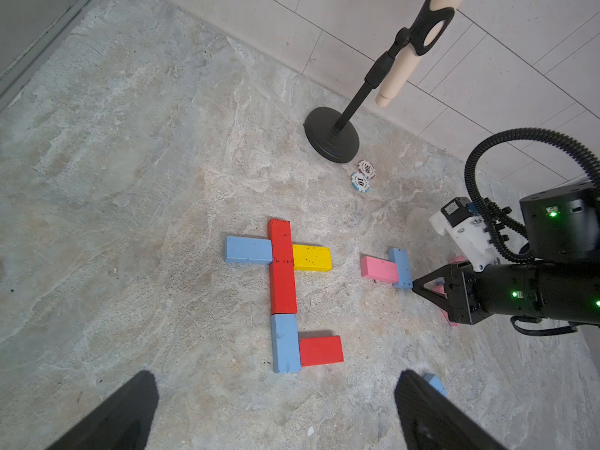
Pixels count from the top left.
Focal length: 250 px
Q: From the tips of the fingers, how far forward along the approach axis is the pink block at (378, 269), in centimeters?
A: 25.9
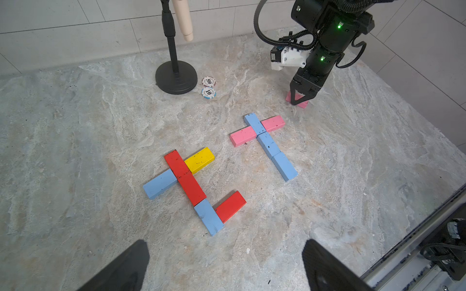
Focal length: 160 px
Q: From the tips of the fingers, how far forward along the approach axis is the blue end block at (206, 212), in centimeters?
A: 16.4
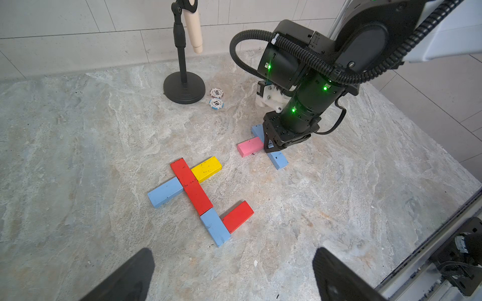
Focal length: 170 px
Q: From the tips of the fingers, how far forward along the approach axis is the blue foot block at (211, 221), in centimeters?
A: 16.3
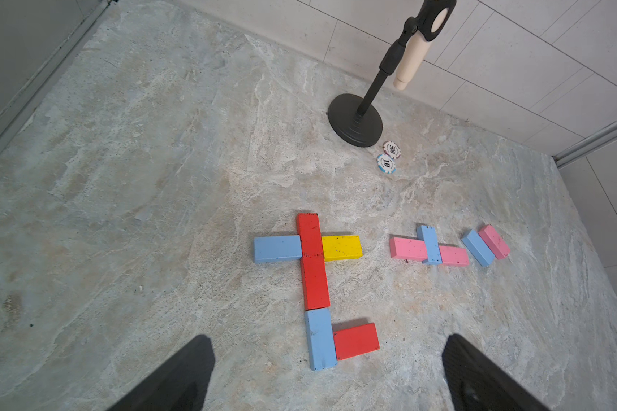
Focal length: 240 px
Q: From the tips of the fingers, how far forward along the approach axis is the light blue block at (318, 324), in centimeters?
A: 13.5
